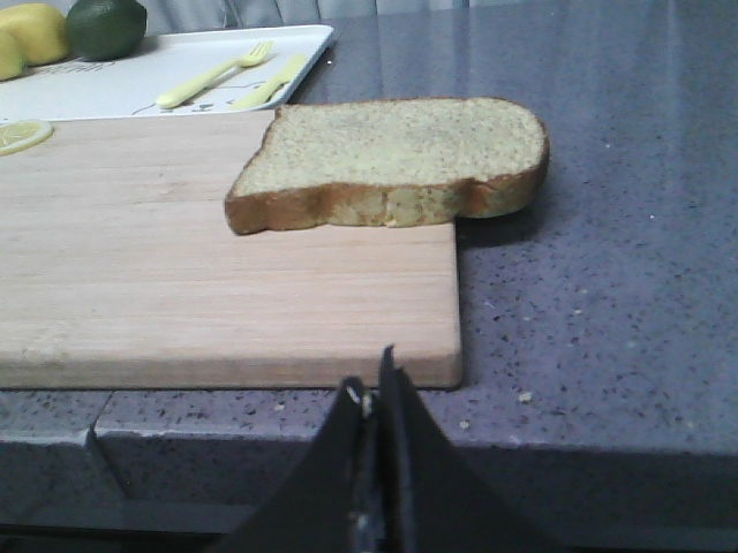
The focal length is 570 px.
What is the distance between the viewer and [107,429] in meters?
0.188

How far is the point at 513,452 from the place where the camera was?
168 millimetres

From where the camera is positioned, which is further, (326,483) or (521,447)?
(521,447)

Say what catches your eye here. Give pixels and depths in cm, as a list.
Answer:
- white tray (140, 75): 55.2 cm
- wooden board (209, 289): 22.0 cm
- bread (392, 161): 26.5 cm

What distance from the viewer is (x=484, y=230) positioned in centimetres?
27.0

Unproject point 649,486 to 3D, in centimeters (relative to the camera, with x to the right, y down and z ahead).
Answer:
(8.3, 6.5, 16.7)

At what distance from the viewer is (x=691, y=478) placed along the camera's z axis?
16.3cm

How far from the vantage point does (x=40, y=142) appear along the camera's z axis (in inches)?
14.86

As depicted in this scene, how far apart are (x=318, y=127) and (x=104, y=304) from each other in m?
0.152

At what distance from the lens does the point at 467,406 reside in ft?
0.593

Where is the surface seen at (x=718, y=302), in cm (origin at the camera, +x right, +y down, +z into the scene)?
(12.9, 1.4, 21.0)

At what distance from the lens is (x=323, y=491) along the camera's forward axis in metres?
0.074

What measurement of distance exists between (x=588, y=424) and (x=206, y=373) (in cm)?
12.3

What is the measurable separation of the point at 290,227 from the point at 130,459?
0.112 m

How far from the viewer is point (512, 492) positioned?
17.5cm

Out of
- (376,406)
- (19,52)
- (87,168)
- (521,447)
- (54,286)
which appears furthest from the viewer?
(19,52)

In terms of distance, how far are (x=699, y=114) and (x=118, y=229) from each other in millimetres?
341

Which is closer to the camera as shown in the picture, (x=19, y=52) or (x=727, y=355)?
(x=727, y=355)
